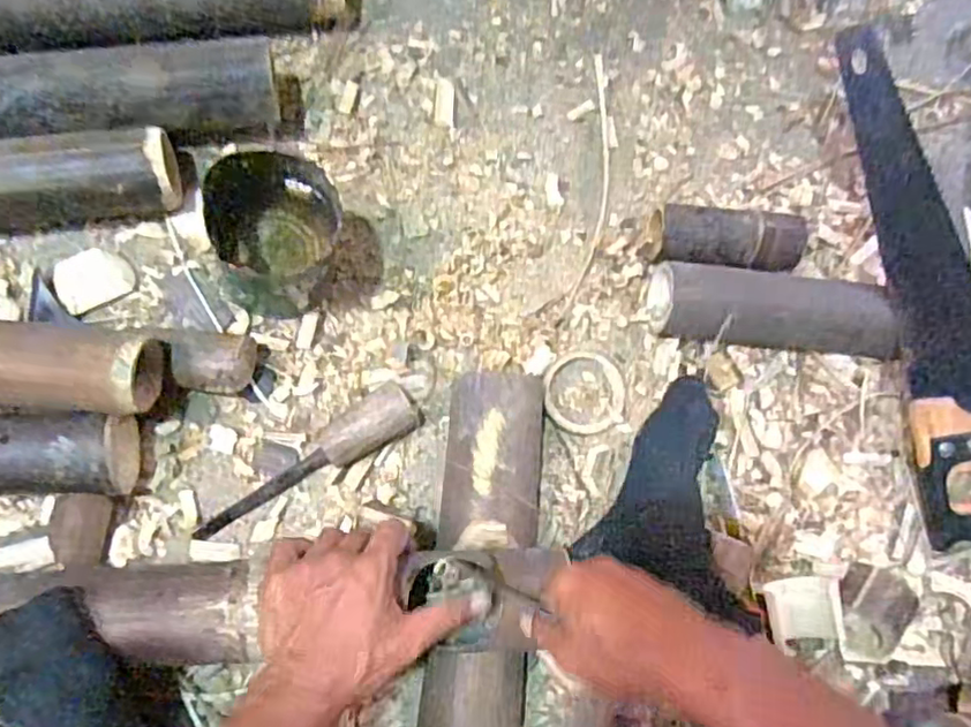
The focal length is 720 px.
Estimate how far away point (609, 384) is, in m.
0.640
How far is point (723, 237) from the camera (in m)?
0.642
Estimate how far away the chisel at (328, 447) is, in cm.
60.5
